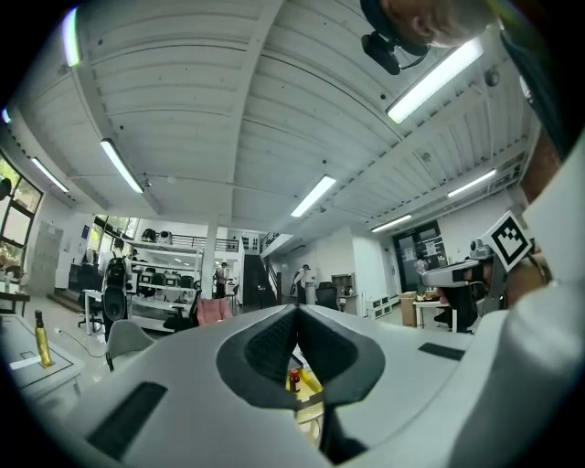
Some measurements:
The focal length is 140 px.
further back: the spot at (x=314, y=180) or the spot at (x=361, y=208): the spot at (x=361, y=208)
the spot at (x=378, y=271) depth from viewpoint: 13 feet
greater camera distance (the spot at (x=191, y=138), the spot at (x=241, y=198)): the spot at (x=241, y=198)
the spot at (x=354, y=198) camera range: 9 feet
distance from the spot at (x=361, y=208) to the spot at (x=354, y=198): 2 feet
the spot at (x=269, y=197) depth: 9 feet
